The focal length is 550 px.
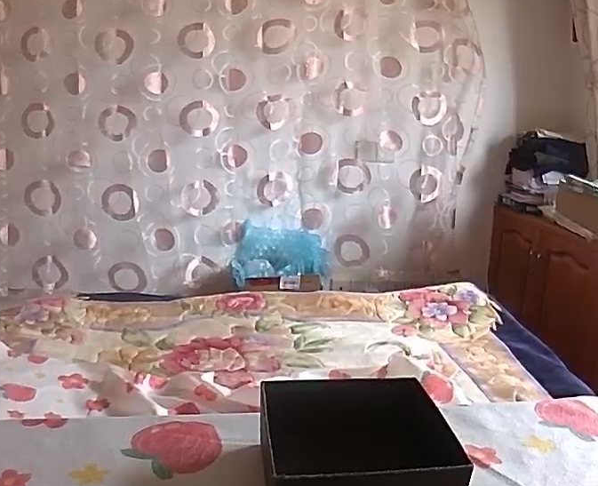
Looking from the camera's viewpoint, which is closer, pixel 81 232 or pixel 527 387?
pixel 527 387

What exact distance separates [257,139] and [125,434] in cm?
184.7

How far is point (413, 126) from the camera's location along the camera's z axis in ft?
7.328

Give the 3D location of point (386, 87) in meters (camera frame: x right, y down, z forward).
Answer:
(0.362, -0.655, 2.191)

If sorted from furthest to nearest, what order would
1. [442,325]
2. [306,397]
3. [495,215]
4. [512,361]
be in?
[495,215] → [442,325] → [512,361] → [306,397]

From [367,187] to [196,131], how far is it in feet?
2.375

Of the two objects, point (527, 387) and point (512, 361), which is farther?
point (512, 361)

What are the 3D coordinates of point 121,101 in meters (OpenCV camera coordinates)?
(-0.670, -0.582, 2.029)

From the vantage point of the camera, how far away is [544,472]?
388 mm

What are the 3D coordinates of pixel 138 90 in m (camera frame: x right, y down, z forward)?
(-0.603, -0.624, 2.035)

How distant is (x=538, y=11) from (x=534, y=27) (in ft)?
0.286

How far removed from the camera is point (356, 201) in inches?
89.70

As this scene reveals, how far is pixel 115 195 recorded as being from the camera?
2.094m

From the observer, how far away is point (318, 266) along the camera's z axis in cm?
219.8

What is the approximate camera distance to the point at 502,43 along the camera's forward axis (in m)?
2.253

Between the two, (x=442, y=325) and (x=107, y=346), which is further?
(x=442, y=325)

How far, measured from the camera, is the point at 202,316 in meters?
1.445

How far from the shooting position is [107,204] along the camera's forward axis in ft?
6.882

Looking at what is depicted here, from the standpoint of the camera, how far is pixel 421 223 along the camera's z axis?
231.4 centimetres

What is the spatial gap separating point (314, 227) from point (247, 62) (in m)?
0.735

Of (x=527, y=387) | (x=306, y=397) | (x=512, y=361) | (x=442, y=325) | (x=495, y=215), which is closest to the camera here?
(x=306, y=397)

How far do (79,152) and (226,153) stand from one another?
58.0 cm

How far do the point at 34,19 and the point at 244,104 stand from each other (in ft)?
3.040
